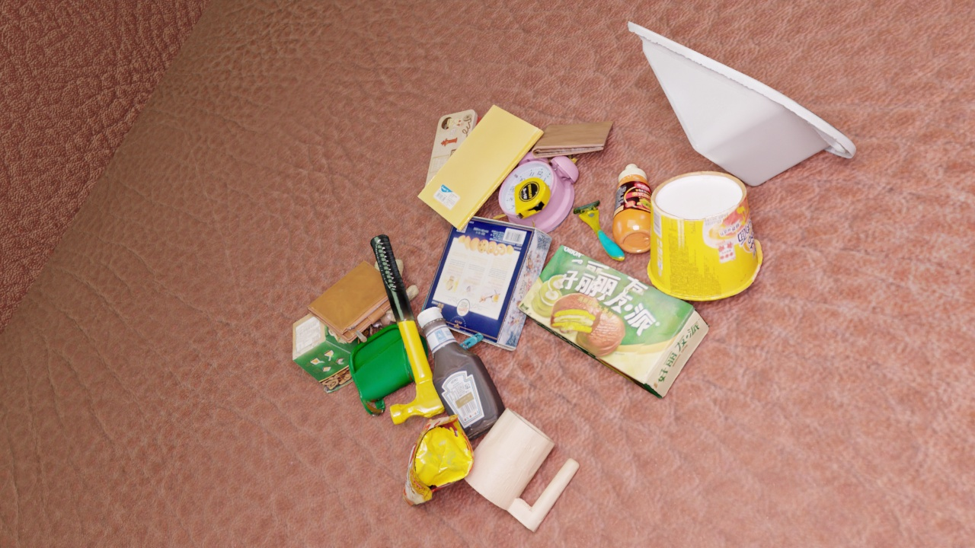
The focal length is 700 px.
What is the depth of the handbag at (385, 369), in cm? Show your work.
Edge pixels: (358, 344), (383, 412)
Physical size ≈ 11.7 cm
Size in the image = sqrt((383 - 358)^2 + (412 - 344)^2) = 72 px
Distance from the camera = focal length * physical size / size in the image = 700 * 11.7 / 72 = 113.7 cm
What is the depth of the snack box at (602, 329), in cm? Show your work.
Edge pixels: (542, 270), (689, 358)
Physical size ≈ 22.8 cm
Size in the image = sqrt((689 - 542)^2 + (358 - 270)^2) = 171 px
Distance from the camera = focal length * physical size / size in the image = 700 * 22.8 / 171 = 93.3 cm
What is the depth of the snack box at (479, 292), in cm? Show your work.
Edge pixels: (504, 222), (466, 334)
Physical size ≈ 18.5 cm
Size in the image = sqrt((504 - 466)^2 + (334 - 222)^2) = 118 px
Distance from the camera = focal length * physical size / size in the image = 700 * 18.5 / 118 = 109.7 cm
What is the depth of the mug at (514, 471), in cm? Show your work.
Edge pixels: (481, 440), (559, 496)
Physical size ≈ 12.4 cm
Size in the image = sqrt((559 - 481)^2 + (496 - 440)^2) = 96 px
Distance from the camera = focal length * physical size / size in the image = 700 * 12.4 / 96 = 90.4 cm
